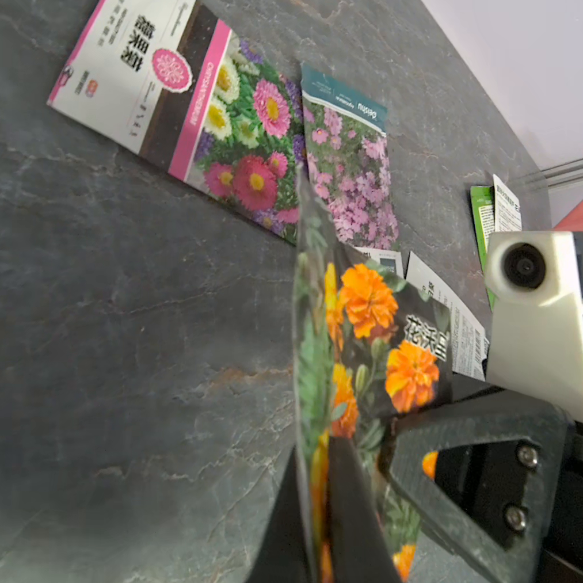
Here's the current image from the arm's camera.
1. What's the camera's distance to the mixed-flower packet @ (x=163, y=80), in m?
0.218
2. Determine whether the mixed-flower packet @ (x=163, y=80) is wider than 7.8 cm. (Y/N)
Y.
